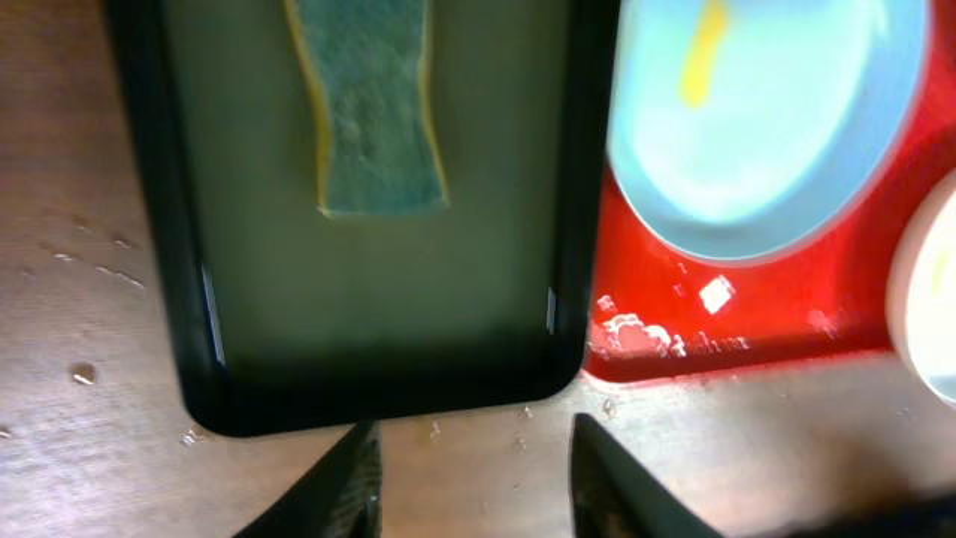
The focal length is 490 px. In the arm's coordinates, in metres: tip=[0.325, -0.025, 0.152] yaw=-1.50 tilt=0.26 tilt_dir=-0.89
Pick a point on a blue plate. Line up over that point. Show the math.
Blue plate: pixel (765, 87)
Spot straight below the gripper: (408, 242)
Offset right in the picture ≈ 0.197 m
Offset up in the picture ≈ 0.078 m
Picture right, in the arm's axes = (cos(yaw), sin(yaw)) = (cos(-1.50), sin(-1.50)) = (0.071, -0.997)
Picture up, in the arm's axes = (-sin(yaw), cos(yaw)) = (0.997, 0.071)
Move = offset right × picture right + offset up × picture up = 0.197 × (0.071, -0.997) + 0.078 × (0.997, 0.071) = (0.092, -0.191) m
Target = tip + move = (0.325, -0.025) + (0.092, -0.191) = (0.417, -0.216) m
Length of the move = √(0.092² + (-0.191)²) = 0.212 m
Lined up before moving (within 0.02 m)? 0.212 ≥ 0.02, so no
